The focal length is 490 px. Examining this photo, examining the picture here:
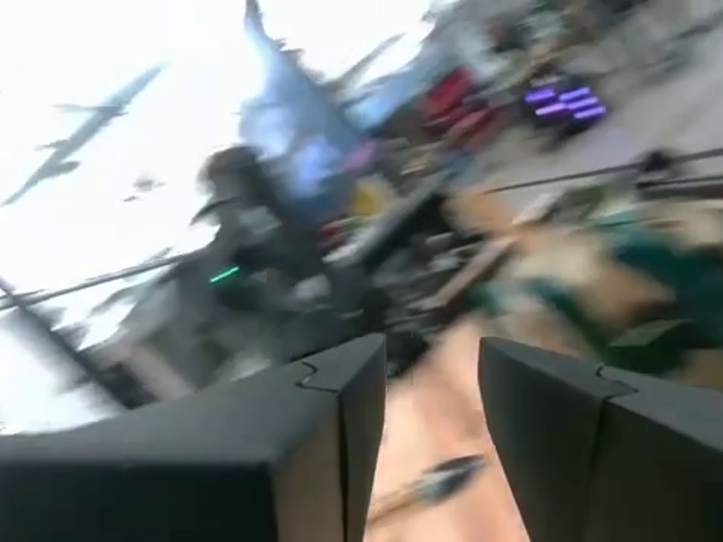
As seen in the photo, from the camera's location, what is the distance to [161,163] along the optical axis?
3883 mm

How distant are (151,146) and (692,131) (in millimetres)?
3819

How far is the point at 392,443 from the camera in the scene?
23.89 inches

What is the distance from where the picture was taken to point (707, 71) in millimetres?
3676

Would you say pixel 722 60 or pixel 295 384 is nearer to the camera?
pixel 295 384

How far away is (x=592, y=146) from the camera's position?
435.9 centimetres

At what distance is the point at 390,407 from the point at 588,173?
3760mm

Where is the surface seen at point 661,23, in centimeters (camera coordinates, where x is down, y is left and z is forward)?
(-242.7, -294.5, 463.0)

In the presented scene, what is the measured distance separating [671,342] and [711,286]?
0.024m

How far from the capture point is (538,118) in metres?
4.871

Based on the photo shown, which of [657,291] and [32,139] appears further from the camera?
[32,139]

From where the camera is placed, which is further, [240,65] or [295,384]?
[240,65]

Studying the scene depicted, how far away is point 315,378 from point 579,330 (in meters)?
0.124

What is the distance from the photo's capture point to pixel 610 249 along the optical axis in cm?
15.3

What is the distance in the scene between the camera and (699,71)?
3797 millimetres

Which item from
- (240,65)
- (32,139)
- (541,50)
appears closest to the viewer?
(240,65)

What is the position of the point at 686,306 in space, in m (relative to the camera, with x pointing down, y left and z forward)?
(0.012, -0.106, 0.153)

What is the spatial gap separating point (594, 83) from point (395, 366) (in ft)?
16.636

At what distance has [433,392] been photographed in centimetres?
63.8

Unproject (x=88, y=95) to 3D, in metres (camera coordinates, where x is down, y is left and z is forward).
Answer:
(-1.236, 1.919, 3.559)

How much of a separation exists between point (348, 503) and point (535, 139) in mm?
5340

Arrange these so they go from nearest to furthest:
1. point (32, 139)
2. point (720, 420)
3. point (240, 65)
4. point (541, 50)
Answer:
point (720, 420), point (240, 65), point (32, 139), point (541, 50)

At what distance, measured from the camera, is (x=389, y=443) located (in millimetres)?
614
